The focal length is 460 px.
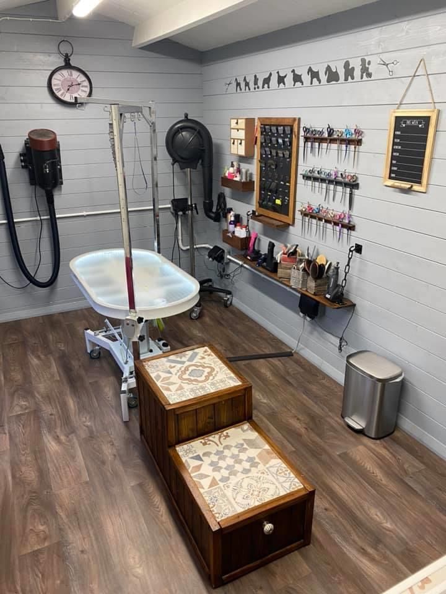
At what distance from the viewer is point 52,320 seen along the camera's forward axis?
4.60 meters

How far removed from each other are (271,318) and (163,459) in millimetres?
2120

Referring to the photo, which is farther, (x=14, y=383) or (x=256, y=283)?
(x=256, y=283)

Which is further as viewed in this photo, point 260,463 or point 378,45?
point 378,45

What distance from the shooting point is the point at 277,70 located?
358 cm

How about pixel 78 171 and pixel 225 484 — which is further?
pixel 78 171

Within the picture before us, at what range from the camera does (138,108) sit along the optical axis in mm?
2889

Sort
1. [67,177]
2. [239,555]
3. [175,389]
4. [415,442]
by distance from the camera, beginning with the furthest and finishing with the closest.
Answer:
[67,177], [415,442], [175,389], [239,555]

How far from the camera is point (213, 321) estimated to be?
4543mm

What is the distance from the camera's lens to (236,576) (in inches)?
78.4

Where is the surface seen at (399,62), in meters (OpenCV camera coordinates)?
(0.96, -1.28, 2.54)

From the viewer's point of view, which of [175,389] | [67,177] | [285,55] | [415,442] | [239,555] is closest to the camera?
[239,555]

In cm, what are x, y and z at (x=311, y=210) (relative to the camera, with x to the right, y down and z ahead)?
(65, -64, 343)

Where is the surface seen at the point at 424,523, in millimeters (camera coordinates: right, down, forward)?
(983, 1104, 2264)

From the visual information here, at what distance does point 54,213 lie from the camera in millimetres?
4418

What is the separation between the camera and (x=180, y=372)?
2.55 m

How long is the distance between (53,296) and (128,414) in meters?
2.14

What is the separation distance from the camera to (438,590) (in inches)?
34.9

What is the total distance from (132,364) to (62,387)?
61 centimetres

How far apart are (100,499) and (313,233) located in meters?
2.30

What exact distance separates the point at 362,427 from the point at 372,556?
2.89 feet

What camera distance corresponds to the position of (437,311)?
258cm

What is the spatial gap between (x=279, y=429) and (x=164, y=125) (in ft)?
10.8
